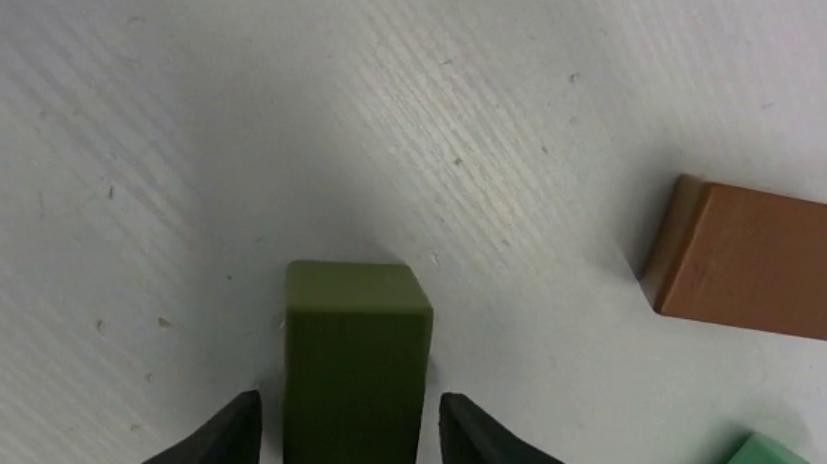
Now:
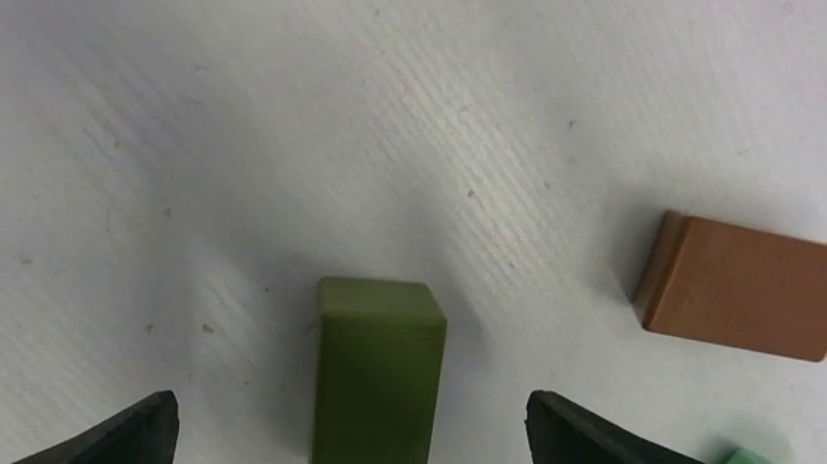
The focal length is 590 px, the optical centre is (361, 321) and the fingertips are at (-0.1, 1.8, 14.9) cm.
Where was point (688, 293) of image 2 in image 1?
[707, 269]
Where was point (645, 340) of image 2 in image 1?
[656, 323]
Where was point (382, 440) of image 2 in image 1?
[362, 447]
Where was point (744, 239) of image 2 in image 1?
[768, 206]
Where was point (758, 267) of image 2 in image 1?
[786, 239]
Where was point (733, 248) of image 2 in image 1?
[757, 217]
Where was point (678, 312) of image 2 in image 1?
[694, 292]
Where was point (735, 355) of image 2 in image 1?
[754, 337]
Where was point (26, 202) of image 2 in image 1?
out of view
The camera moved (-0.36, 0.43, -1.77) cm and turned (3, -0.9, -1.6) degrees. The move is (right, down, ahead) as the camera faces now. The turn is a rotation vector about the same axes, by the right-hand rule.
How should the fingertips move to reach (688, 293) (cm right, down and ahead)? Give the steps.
Same point in image 1: (707, 269)
Lens distortion: small
Corrected for the turn = (707, 269) rotated by (-3, 0.9, 1.6) degrees = (719, 310)
Parallax in x = 719 - 688 = 31 px
Pixels from centre = 719 - 361 = 358 px
Depth = (focal length * move right - pixels from centre * move ahead) / parallax = (590 * (-0.36) - 358 * (-1.77)) / 31 = (-212.4 - (-633.66)) / 31 = 421.26 / 31 = 13.6 cm
Right of the camera = (x - centre x) * depth / focal length = (688 - 361) * 13.6 / 590 = 7.5 cm
Down from the camera = (y - centre y) * depth / focal length = (293 - 321) * 13.6 / 590 = -0.6 cm
Offset = (right, down, depth) - fingertips = (7.5, -0.6, 13.6) - (-0.1, 1.8, 14.9) = (7.6, -2.4, -1.3) cm
Is that point where the fingertips would close? no
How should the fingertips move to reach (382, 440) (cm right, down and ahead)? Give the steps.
Same point in image 1: (362, 447)
Lens distortion: small
Corrected for the turn = (362, 447) rotated by (-3, 0.9, 1.6) degrees = (367, 480)
Parallax in y = 480 - 440 = 40 px
Pixels from centre = 480 - 321 = 159 px
Depth = (focal length * move down - pixels from centre * move ahead) / parallax = (590 * 0.43 - 159 * (-1.77)) / 40 = (253.7 - (-281.43)) / 40 = 535.13 / 40 = 13.4 cm
Right of the camera = (x - centre x) * depth / focal length = (382 - 361) * 13.4 / 590 = 0.5 cm
Down from the camera = (y - centre y) * depth / focal length = (440 - 321) * 13.4 / 590 = 2.7 cm
Offset = (right, down, depth) - fingertips = (0.5, 2.7, 13.4) - (-0.1, 1.8, 14.9) = (0.6, 0.9, -1.5) cm
Is that point where the fingertips would close? yes
